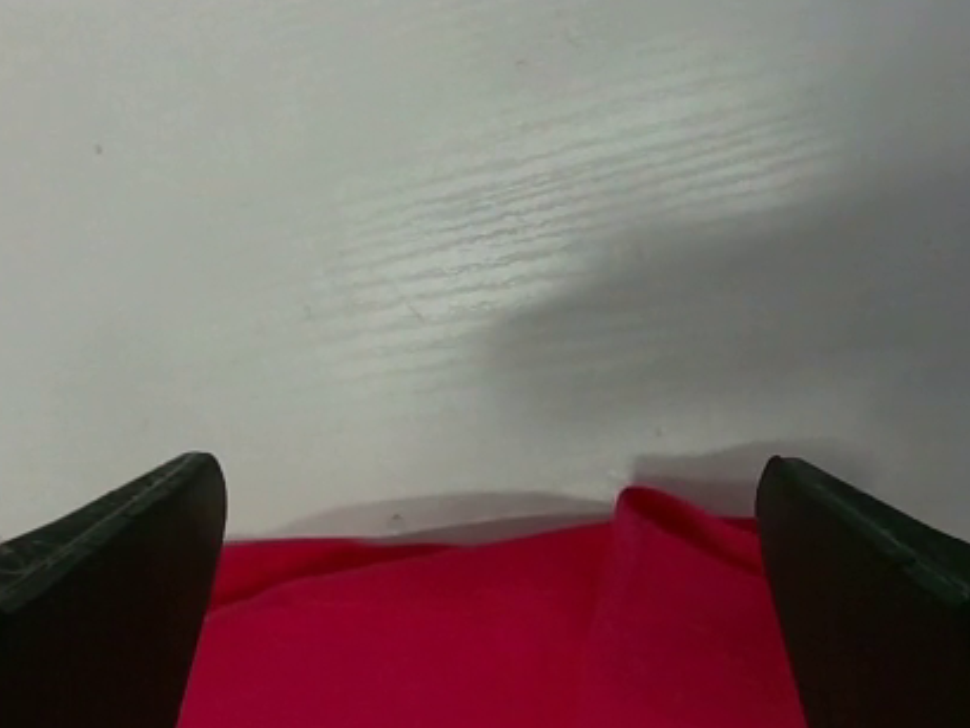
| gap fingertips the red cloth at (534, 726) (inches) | 3.5 |
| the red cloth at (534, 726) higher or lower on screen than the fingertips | lower |
